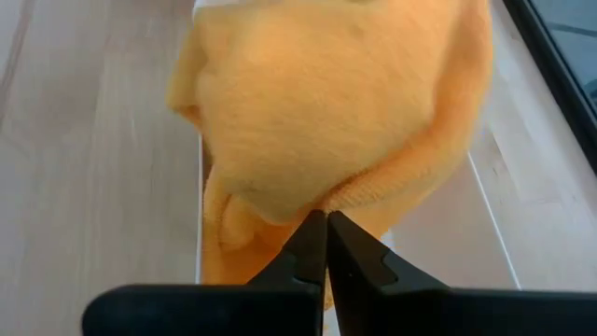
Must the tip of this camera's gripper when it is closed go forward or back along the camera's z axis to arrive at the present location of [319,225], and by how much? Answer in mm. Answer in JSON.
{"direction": "back", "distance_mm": 18}

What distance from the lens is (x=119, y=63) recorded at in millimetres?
211

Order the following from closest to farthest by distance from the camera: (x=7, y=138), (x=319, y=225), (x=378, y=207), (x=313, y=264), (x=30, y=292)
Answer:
(x=313, y=264), (x=319, y=225), (x=378, y=207), (x=30, y=292), (x=7, y=138)

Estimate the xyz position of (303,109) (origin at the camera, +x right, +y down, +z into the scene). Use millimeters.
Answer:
(1, -18, 92)

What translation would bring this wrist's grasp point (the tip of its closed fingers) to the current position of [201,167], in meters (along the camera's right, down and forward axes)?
(-0.075, -0.020, 0.088)

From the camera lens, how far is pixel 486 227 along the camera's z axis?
24.1cm

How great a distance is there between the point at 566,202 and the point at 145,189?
0.35 meters

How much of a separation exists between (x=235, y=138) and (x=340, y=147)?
32 millimetres

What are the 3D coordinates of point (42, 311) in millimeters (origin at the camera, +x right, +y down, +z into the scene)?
(-127, 70, 148)

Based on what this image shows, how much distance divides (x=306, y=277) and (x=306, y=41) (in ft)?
0.22

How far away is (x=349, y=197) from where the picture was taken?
10.4 cm

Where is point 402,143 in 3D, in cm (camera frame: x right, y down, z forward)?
(3.5, -0.9, 10.3)

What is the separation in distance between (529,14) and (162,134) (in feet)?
1.44

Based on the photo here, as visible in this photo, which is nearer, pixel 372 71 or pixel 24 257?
pixel 372 71

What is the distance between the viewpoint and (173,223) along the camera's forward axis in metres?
0.18

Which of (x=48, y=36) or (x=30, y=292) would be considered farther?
(x=48, y=36)

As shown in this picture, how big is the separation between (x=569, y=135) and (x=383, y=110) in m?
0.34

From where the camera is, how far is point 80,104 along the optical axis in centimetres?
19.3

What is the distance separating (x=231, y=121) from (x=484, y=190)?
9.56 inches

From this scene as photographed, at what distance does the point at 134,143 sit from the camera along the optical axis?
0.631 feet

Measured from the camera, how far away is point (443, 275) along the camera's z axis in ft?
0.70

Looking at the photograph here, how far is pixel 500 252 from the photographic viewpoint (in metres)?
0.23

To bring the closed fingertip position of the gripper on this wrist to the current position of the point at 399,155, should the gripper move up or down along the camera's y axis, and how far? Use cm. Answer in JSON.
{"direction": "up", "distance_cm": 2.4}

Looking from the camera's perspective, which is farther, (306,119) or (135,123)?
(135,123)

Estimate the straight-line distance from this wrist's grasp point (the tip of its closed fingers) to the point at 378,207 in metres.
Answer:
0.02

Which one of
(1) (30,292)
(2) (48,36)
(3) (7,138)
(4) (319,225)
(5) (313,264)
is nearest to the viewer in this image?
(5) (313,264)

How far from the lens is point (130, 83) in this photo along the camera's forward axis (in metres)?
0.21
